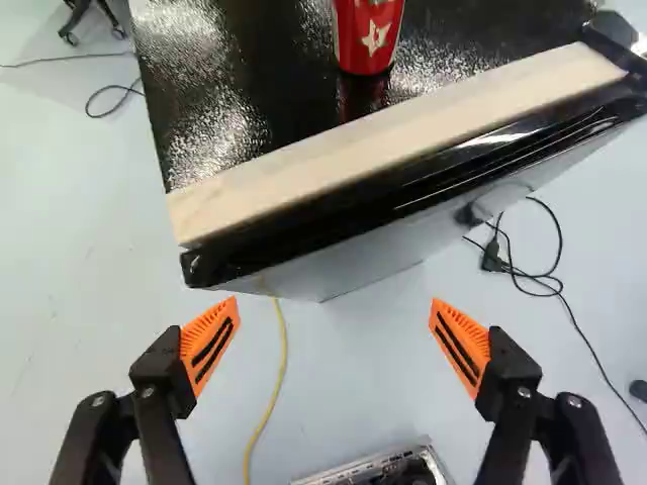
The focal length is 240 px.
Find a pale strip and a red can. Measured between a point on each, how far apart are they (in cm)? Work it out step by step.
Pale strip: at (345, 154), depth ≈ 20.8 cm
Red can: at (365, 24), depth ≈ 18.3 cm
Gap across the image ≈ 9.2 cm
Depth gap = 20.8 - 18.3 = 2.5 cm
Total distance = √(gap across the image² + depth gap²) = √(9.2² + 2.5²) = 9.5 cm
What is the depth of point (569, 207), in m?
1.00
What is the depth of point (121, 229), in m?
1.08
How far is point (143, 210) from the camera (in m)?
1.09
